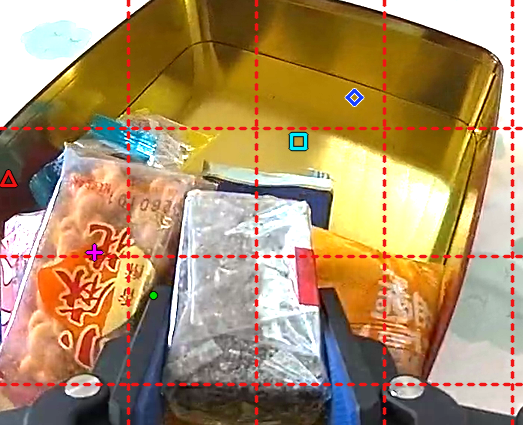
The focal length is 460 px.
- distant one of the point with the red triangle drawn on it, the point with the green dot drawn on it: The point with the red triangle drawn on it.
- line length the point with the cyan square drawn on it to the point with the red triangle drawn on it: 13.7 cm.
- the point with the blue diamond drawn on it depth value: 23.7 cm.
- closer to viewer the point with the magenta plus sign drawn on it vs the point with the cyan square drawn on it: The point with the magenta plus sign drawn on it.
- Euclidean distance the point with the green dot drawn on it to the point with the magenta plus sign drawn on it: 2.5 cm.
